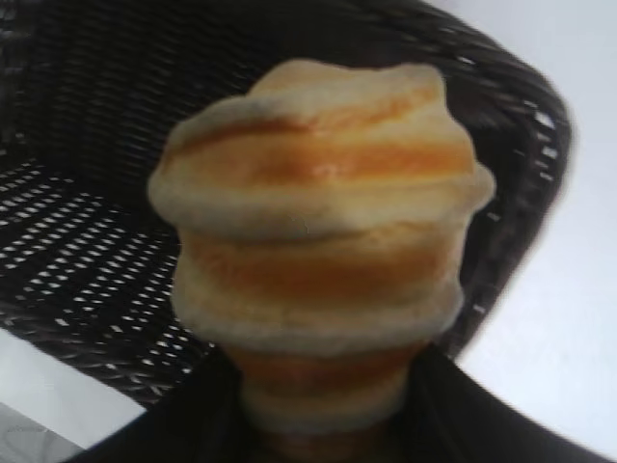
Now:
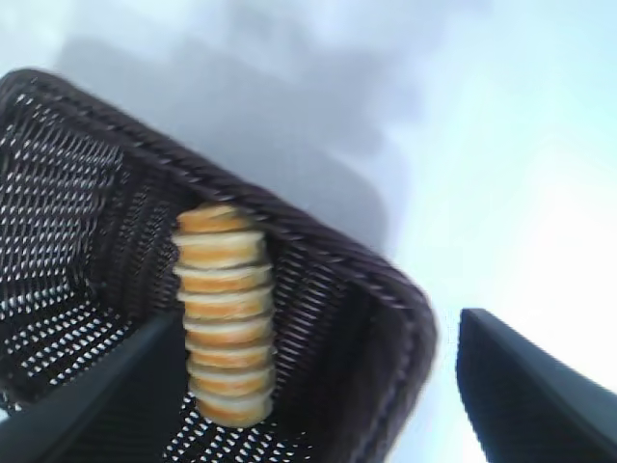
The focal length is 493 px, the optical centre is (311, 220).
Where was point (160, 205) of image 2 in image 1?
[204, 70]
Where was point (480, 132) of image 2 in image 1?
out of view
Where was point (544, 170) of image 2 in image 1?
out of view
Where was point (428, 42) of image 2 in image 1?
out of view
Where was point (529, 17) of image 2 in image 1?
out of view
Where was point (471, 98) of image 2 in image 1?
out of view
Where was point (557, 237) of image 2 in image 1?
out of view
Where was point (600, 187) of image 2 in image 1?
out of view
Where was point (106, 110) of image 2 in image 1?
out of view
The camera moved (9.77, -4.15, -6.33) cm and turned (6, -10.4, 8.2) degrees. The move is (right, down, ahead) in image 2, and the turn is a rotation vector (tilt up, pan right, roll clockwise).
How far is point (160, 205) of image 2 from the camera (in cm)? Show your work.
Match in image 1: (204, 70)
Lens distortion: small
Corrected for the turn = (204, 70) rotated by (-6, 10.4, -8.2) degrees = (281, 137)
Shift in x = 281 - 160 = 121 px
Pixels from centre = 281 - 311 = -30 px
Depth = (focal length * move right - pixels from centre * move ahead) / shift = (493 * 9.77 - (-30) * (-6.33)) / 121 = (4816.61 - 189.9) / 121 = 4626.71 / 121 = 38.2 cm
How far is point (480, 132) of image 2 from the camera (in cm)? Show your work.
Match in image 1: out of view, so can't triangulate
Depth ~ 33.1 cm
